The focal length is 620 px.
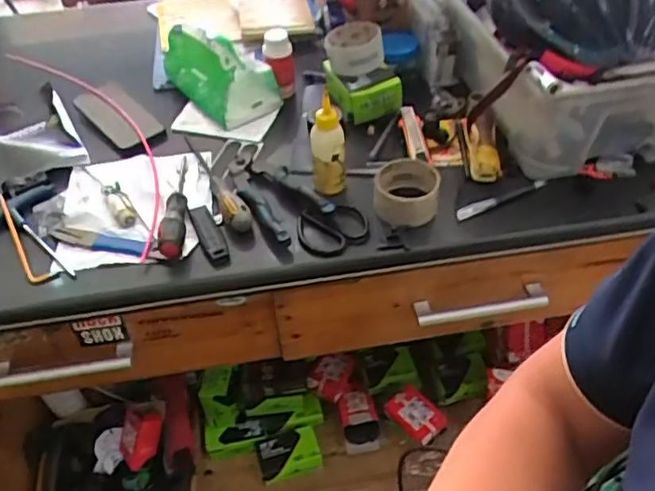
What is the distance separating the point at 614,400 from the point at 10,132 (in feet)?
2.95

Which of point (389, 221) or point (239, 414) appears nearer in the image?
point (389, 221)

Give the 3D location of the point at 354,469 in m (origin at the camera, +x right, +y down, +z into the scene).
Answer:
(0.059, 0.494, 1.365)

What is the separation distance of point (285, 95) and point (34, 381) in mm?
557

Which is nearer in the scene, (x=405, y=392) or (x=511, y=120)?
(x=511, y=120)

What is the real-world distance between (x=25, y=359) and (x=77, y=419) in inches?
21.84

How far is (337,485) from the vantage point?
1348 mm

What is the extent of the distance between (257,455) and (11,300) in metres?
0.75

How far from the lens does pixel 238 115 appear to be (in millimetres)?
921

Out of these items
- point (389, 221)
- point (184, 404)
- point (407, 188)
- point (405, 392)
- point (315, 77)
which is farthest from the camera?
point (405, 392)

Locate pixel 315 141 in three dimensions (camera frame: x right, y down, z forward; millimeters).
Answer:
(-15, -134, 797)

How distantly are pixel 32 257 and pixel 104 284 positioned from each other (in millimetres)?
104

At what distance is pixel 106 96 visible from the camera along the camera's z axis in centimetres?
88.4

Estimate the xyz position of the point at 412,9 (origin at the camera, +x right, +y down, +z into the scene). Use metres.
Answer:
(0.144, -0.401, 1.054)

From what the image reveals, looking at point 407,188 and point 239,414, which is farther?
point 239,414

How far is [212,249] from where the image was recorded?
0.76 metres

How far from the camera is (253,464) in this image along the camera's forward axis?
1.34 meters

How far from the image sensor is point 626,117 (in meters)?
0.81

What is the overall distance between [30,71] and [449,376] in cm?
102.3

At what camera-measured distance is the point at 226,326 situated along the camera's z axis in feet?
2.76

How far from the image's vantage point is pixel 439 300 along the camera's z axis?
0.89 metres

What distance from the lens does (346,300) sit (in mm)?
844

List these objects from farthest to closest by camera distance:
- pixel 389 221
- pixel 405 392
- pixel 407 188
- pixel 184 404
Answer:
pixel 405 392 → pixel 184 404 → pixel 407 188 → pixel 389 221
